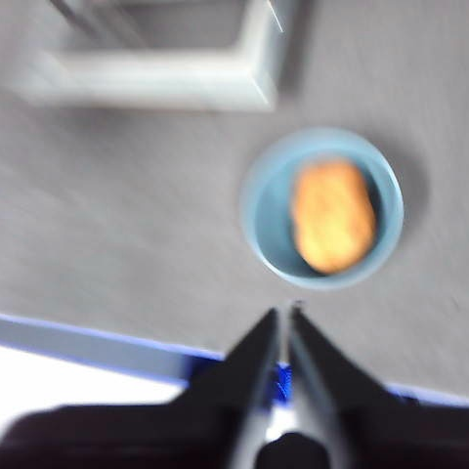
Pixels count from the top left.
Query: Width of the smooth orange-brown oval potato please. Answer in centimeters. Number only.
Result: 6.2
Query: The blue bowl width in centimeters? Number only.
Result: 12.3
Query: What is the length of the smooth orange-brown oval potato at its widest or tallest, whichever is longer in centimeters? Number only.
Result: 8.9
